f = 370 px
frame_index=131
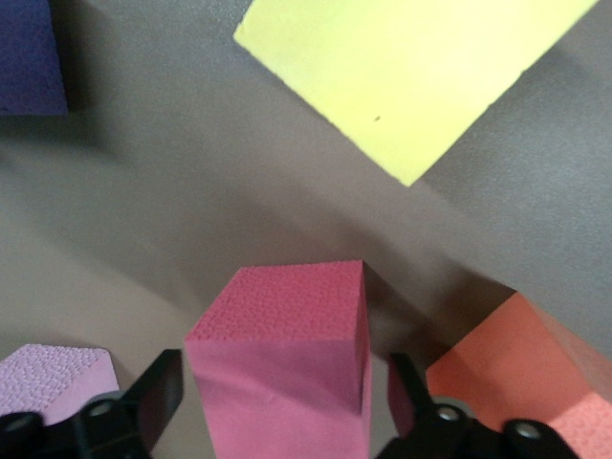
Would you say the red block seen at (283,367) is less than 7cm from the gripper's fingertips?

yep

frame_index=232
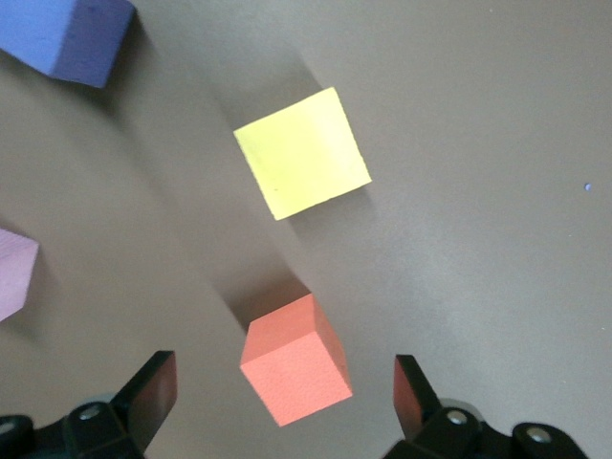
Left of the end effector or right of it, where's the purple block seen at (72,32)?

left

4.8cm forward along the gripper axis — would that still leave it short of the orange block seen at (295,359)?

yep

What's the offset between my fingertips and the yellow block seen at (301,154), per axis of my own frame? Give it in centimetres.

right 0.6cm / up 10.4cm / forward 6.3cm

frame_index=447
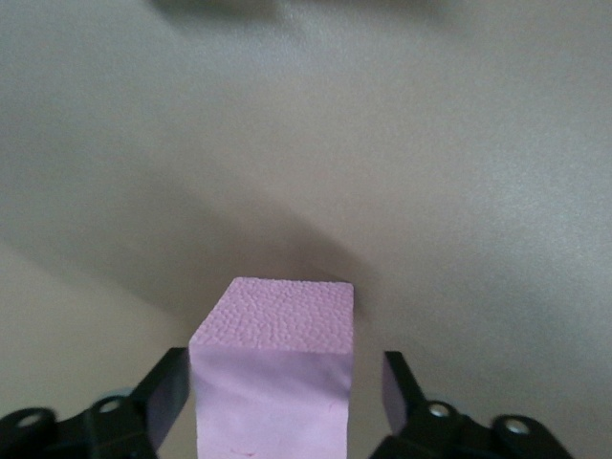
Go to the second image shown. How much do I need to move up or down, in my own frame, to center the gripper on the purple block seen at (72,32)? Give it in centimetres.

up 17.1cm

